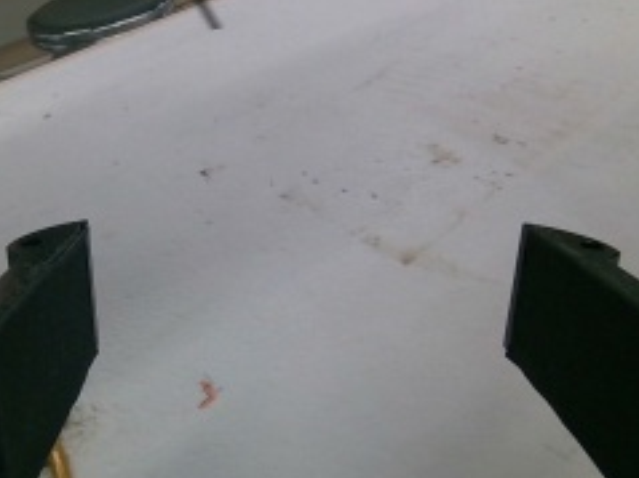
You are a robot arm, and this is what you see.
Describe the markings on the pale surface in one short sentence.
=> It has scattered brown smudges, small dark specks and a reddish-orange mark.
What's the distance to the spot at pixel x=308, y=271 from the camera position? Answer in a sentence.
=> I'd say 0.235 meters.
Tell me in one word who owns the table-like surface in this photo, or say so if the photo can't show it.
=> Unknown
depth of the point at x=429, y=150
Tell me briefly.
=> 0.297 meters.
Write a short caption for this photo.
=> Open gripper over a stained pale surface
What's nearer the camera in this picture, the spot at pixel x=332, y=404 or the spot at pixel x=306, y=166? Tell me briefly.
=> Should be the spot at pixel x=332, y=404.
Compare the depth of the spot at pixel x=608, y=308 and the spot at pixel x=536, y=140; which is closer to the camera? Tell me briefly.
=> Should be the spot at pixel x=608, y=308.
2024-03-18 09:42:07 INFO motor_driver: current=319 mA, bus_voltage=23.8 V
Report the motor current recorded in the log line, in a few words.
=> 319 mA
